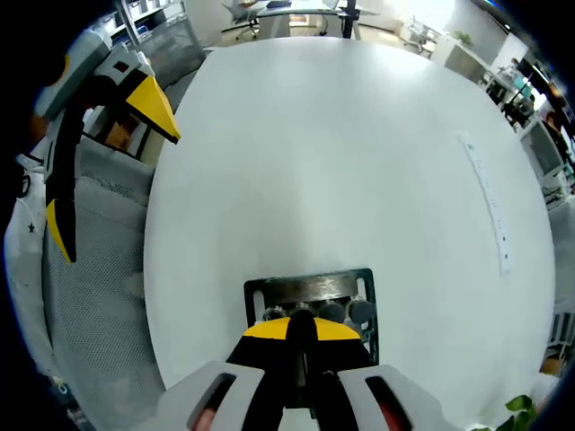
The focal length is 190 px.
[request] Does pixel 397,79 lie farther from the camera than pixel 213,264? (Y/N)
[reply] Y.
[request] Is pixel 407,256 farther from the camera than pixel 260,337? (Y/N)
[reply] Y.
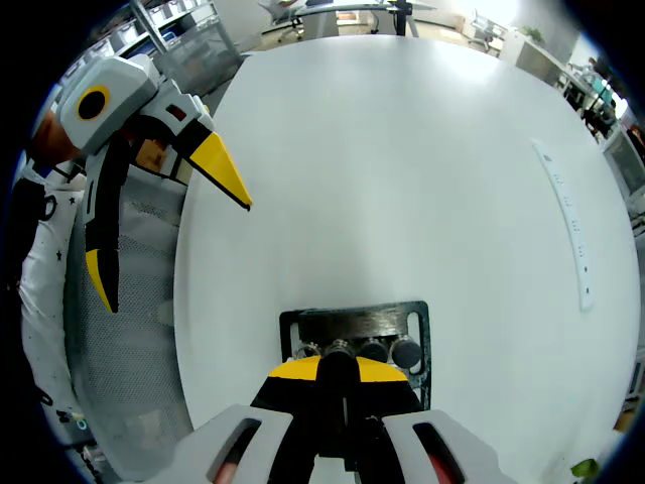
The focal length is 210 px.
[request] Does pixel 259,360 lie farther from the camera than pixel 174,133? (Y/N)
[reply] Y.
[request] Is pixel 374,359 farther from the camera than pixel 465,158? (Y/N)
[reply] N.
